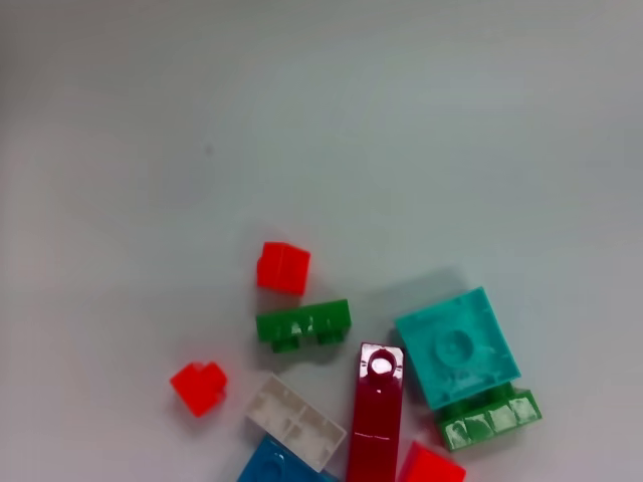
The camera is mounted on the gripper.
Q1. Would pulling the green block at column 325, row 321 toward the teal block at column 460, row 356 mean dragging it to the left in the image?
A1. No

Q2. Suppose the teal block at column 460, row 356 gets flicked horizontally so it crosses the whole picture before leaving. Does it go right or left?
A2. Left

